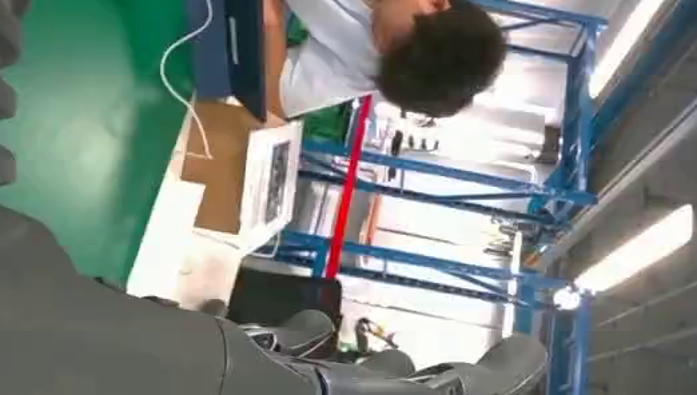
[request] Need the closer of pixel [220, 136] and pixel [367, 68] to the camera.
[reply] pixel [220, 136]
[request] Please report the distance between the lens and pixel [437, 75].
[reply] 93.2 centimeters
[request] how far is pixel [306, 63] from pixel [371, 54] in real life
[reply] 16.7 centimeters
